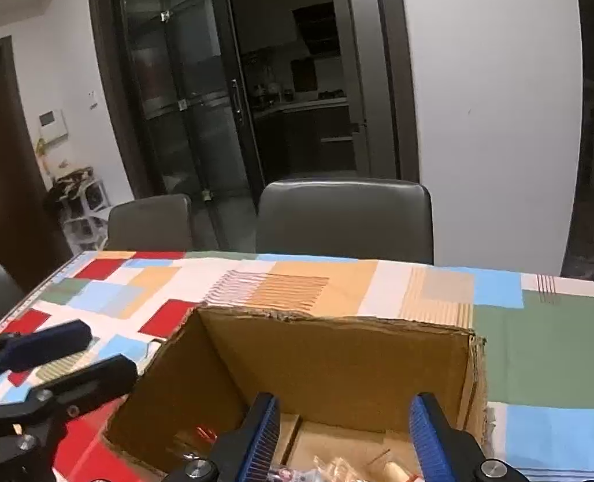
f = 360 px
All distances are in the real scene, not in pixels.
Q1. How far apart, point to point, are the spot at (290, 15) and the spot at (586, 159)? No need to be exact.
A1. 3.1 m

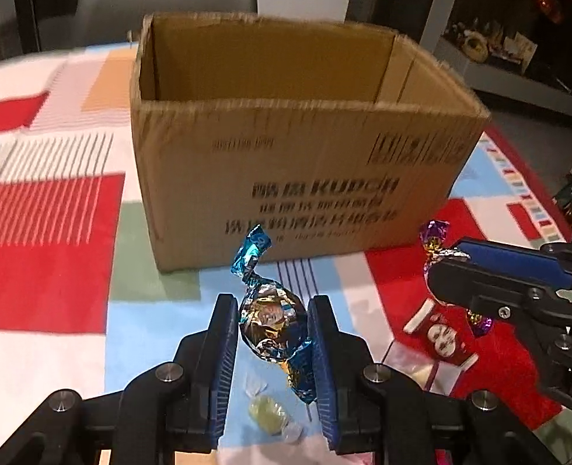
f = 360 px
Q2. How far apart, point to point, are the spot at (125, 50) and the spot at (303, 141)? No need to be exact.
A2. 0.5 m

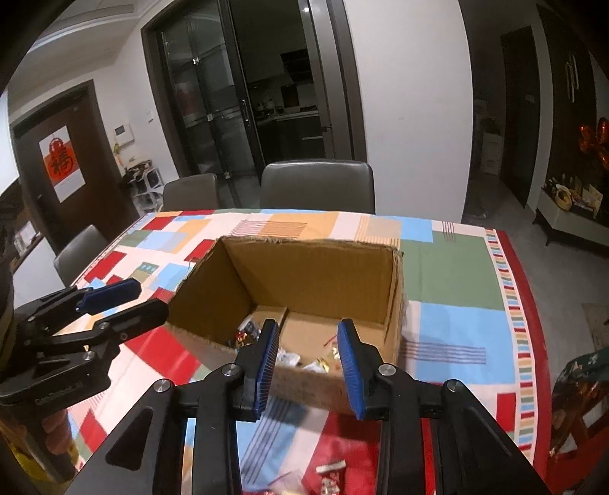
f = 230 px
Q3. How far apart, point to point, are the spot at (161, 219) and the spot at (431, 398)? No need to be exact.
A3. 1.1 m

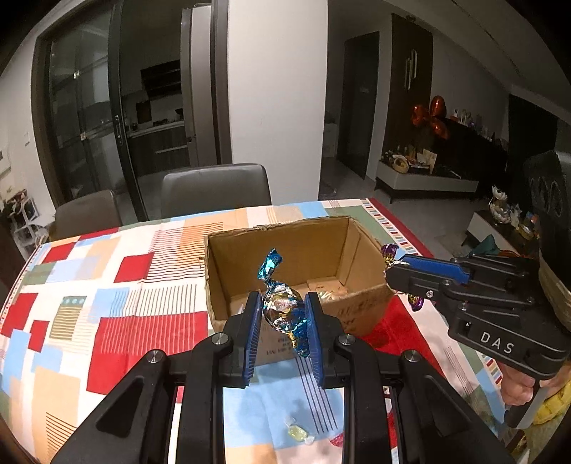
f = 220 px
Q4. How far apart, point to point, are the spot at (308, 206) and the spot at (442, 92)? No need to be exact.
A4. 2.9 m

